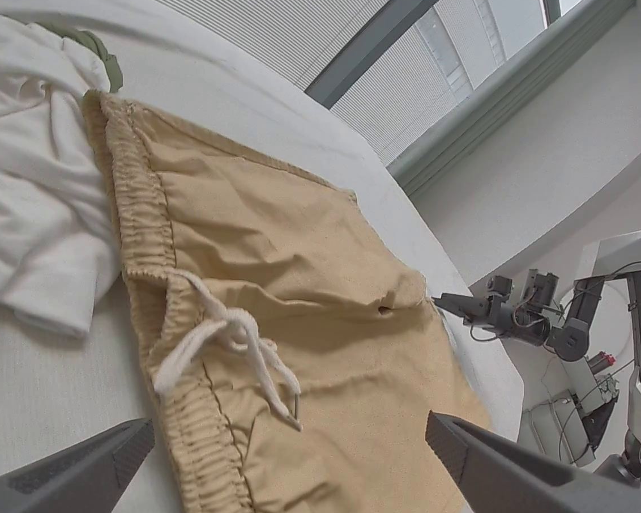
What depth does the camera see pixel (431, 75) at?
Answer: 147.7 cm.
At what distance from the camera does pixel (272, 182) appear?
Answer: 35.9 cm.
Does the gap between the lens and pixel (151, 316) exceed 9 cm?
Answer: Yes.
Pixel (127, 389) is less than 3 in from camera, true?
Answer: No.
